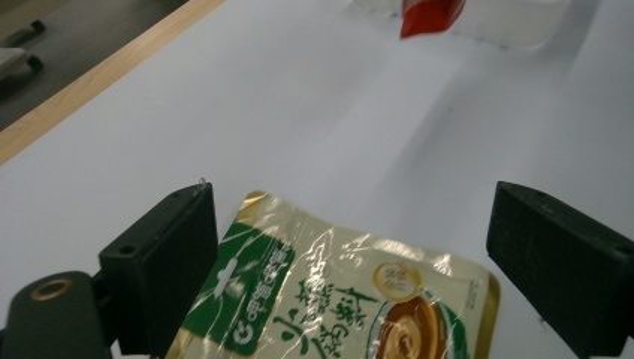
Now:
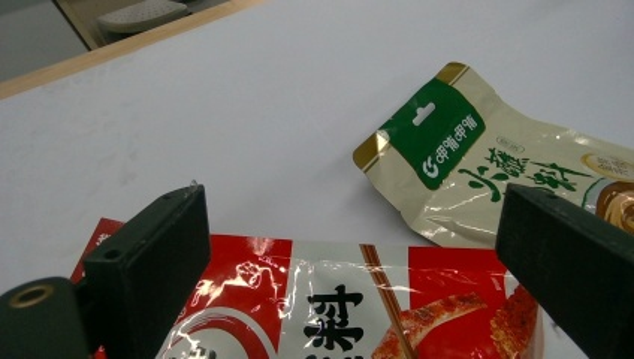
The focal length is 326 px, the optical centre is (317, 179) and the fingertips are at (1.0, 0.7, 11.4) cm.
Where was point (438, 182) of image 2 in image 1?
[253, 345]
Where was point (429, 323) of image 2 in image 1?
out of view
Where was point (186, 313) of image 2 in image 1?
out of view
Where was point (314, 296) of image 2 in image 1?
out of view
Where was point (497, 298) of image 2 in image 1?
out of view
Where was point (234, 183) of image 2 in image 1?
out of view
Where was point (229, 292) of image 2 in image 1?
out of view
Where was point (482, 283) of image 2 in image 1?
out of view
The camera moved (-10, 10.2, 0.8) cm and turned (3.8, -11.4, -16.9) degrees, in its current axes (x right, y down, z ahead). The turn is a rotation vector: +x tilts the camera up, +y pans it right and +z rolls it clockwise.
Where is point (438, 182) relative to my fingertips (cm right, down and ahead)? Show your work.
Same point in image 1: (253, 345)
Lens distortion: small
Without the rotation = (253, 345) rotated by (-3.8, 11.4, 16.9) degrees = (268, 350)
Disparity in x = 268 - 438 = -170 px
Pixels from centre = 268 - 317 = -49 px
Depth = (focal length * move right - pixels from centre * move ahead) / disparity = (326 * (-10) - (-49) * 0.8) / (-170) = (-3260 - (-39.2)) / (-170) = -3220.8 / (-170) = 18.9 cm
Right of the camera = (x - centre x) * depth / focal length = (438 - 317) * 18.9 / 326 = 7.0 cm
Down from the camera = (y - centre y) * depth / focal length = (182 - 179) * 18.9 / 326 = 0.2 cm
From the fingertips = (right, down, depth) - fingertips = (7.0, 0.2, 18.9) - (1.0, 0.7, 11.4) = (6.0, -0.5, 7.5) cm
If I closed now, would that point be between the fingertips? no
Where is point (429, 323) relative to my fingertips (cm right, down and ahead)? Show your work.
Same point in image 1: out of view, so can't triangulate
Depth by eye: about 12.9 cm
Right of the camera = (x - centre x) * depth / focal length = (429 - 317) * 12.9 / 326 = 4.4 cm
Down from the camera = (y - centre y) * depth / focal length = (323 - 179) * 12.9 / 326 = 5.7 cm
From the fingertips = (right, down, depth) - fingertips = (4.4, 5.7, 12.9) - (1.0, 0.7, 11.4) = (3.4, 5.0, 1.5) cm
If I closed now, would that point be between the fingertips? no
